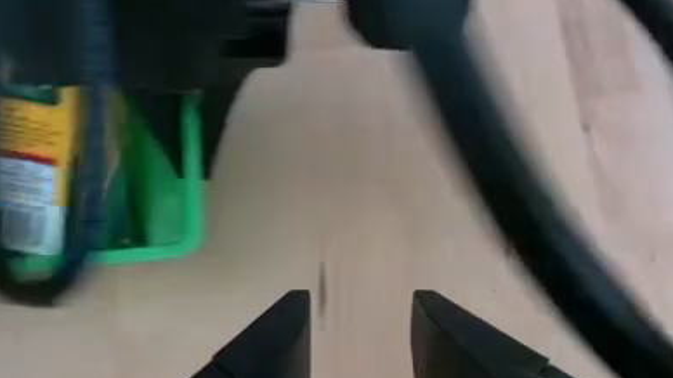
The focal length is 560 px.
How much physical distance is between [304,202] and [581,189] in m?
0.135

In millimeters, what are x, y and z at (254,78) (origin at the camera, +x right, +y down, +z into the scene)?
(-42, -56, 288)

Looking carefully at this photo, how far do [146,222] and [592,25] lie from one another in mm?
247

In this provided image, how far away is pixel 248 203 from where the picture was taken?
10.70 inches

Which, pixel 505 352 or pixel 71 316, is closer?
pixel 505 352

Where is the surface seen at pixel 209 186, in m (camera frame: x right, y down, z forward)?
(-0.063, -0.001, 0.273)

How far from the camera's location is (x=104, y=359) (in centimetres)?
25.1

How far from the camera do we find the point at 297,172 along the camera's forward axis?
27.6 cm

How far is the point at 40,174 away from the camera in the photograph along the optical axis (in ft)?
0.755

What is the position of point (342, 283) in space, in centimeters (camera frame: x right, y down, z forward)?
(0.3, 4.5, 26.3)

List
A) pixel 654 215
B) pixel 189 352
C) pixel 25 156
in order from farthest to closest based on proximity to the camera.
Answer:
pixel 654 215 > pixel 189 352 > pixel 25 156

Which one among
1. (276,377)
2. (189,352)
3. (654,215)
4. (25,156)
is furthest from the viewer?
(654,215)

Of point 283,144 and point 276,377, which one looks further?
point 283,144

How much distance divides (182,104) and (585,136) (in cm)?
19.7

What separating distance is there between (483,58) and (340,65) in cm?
7.3

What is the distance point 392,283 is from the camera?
264 mm

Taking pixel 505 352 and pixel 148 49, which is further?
pixel 148 49

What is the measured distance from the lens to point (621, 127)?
0.944ft

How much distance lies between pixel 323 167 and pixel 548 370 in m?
0.210

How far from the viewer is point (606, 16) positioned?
303mm

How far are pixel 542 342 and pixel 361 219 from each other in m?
0.101

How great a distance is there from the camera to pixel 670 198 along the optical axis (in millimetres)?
280

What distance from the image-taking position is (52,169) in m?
0.231
